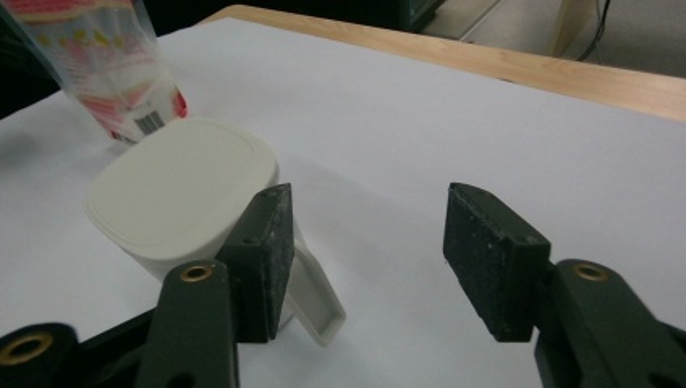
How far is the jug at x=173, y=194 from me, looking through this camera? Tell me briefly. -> 15.8cm, roughly.
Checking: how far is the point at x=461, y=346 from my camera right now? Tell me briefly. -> That's 19.4cm.
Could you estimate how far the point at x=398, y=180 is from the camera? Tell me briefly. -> 28.4cm, roughly.
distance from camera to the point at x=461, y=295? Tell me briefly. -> I'd estimate 21.3cm.
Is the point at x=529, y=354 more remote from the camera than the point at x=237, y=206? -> Yes
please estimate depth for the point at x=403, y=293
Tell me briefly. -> I'd say 22.0cm.
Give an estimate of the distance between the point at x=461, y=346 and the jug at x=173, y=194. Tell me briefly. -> Best guess: 16.9cm.
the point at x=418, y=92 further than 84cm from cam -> No
